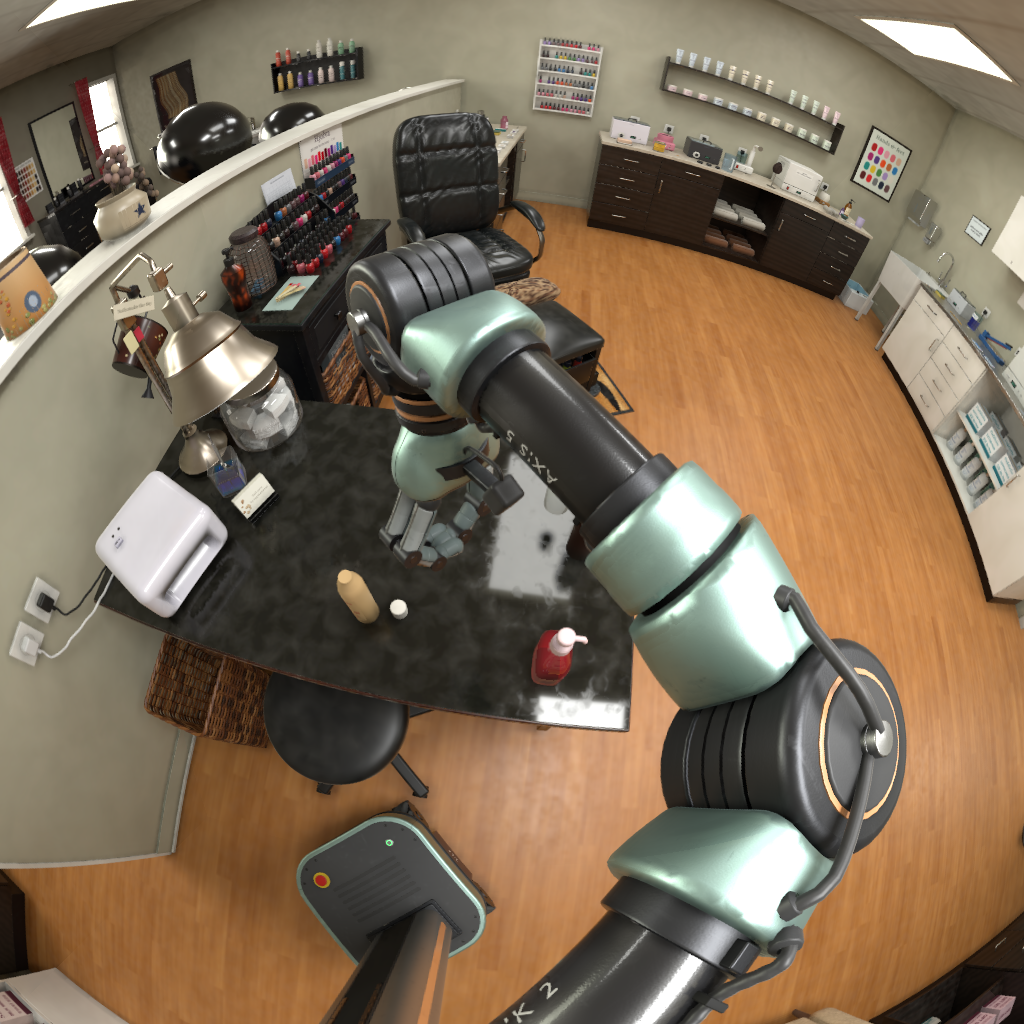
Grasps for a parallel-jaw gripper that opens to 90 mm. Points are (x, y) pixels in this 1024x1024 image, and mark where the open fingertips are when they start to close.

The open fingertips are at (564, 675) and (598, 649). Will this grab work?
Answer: No

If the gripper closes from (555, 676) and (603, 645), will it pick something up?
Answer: No

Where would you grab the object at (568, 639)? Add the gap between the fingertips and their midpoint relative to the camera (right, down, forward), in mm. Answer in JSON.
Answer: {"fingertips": [[549, 626], [585, 659]], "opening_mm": 70, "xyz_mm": [77, 184, 611]}

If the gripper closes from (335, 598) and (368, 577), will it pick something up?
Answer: Yes

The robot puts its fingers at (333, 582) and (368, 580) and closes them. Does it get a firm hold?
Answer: Yes

